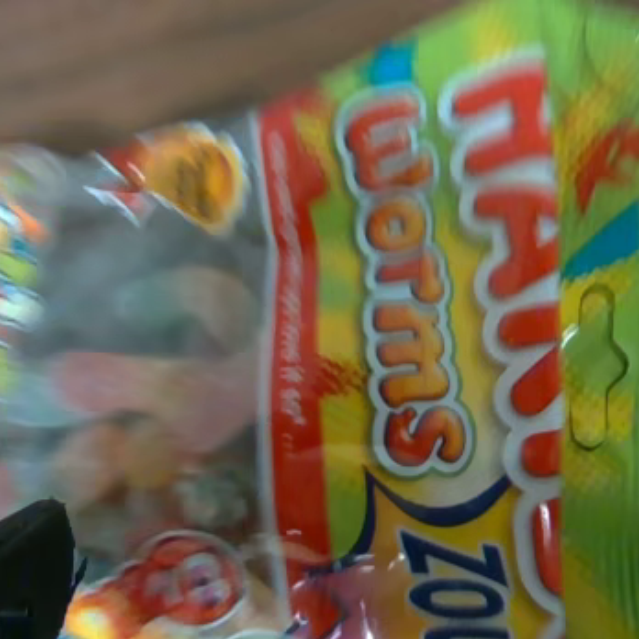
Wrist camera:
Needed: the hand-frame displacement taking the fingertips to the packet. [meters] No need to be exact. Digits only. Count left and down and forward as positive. +0.01, -0.03, +0.03
